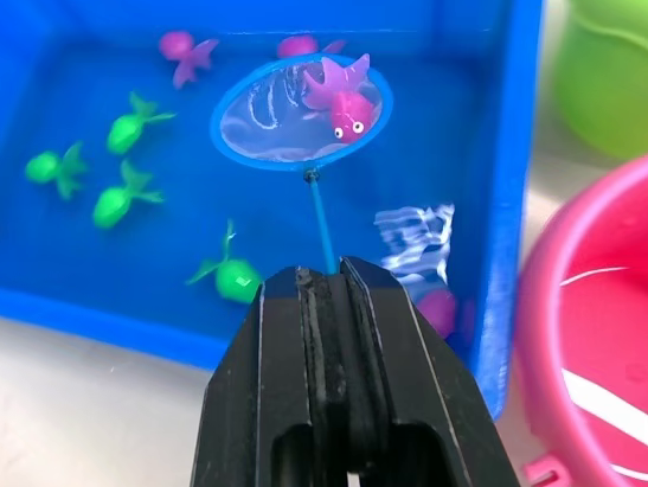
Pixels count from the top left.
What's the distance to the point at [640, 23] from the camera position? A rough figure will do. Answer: 16 centimeters
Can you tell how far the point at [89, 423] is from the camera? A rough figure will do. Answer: 22 centimeters
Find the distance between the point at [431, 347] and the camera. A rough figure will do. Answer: 6 centimeters
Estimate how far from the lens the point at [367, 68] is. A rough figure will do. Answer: 20 centimeters
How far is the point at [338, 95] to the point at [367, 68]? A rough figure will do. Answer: 2 centimeters
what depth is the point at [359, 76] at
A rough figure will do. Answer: 20 centimeters
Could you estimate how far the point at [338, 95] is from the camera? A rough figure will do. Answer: 20 centimeters
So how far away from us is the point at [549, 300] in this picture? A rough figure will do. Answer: 12 centimeters
